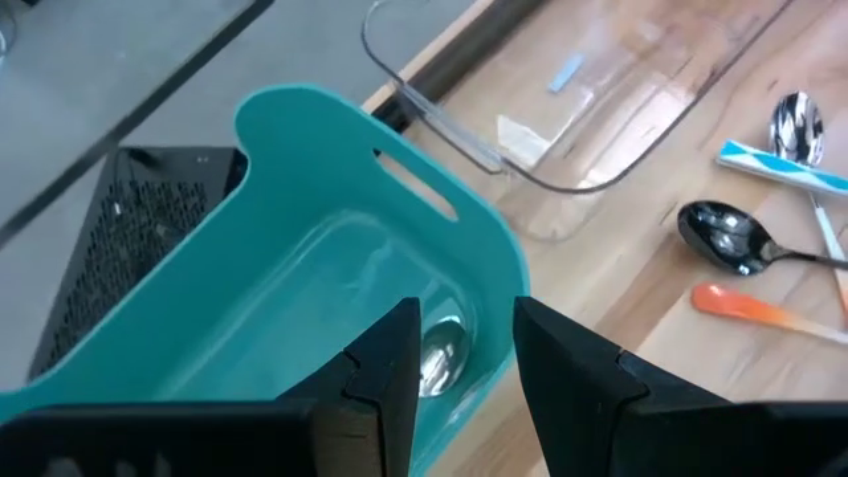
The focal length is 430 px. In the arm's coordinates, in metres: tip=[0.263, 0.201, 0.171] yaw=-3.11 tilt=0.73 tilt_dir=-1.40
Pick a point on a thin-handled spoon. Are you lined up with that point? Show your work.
Thin-handled spoon: pixel (717, 300)
Where the gripper would land, going straight down: (480, 371)
Offset right in the picture ~ 0.147 m
Offset up in the picture ~ 0.041 m
Picture right, in the arm's axes = (cos(yaw), sin(yaw)) = (cos(-3.11), sin(-3.11)) = (-1.000, -0.032)
Picture up, in the arm's axes = (-sin(yaw), cos(yaw)) = (0.032, -1.000)
Move = offset right * picture right + offset up * picture up = 0.147 * (-1.000, -0.032) + 0.041 * (0.032, -1.000) = (-0.146, -0.046) m
New position = tip + move = (0.263, 0.201) + (-0.146, -0.046) = (0.117, 0.155) m
Distance to move = sqrt((-0.146)**2 + (-0.046)**2) = 0.153 m
Lined up (within 0.02 m)? 0.153 >= 0.02, so no
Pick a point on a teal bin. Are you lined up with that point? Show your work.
Teal bin: pixel (322, 244)
Where the gripper would land, going straight down: (480, 371)
Offset right in the picture ~ -0.110 m
Offset up in the picture ~ 0.092 m
Picture right, in the arm's axes = (cos(yaw), sin(yaw)) = (cos(-3.11), sin(-3.11)) = (-1.000, -0.032)
Picture up, in the arm's axes = (-sin(yaw), cos(yaw)) = (0.032, -1.000)
Move = offset right * picture right + offset up * picture up = -0.110 * (-1.000, -0.032) + 0.092 * (0.032, -1.000) = (0.113, -0.088) m
New position = tip + move = (0.263, 0.201) + (0.113, -0.088) = (0.376, 0.113) m
Distance to move = sqrt(0.113**2 + (-0.088)**2) = 0.143 m
Lined up (within 0.02 m)? 0.143 >= 0.02, so no
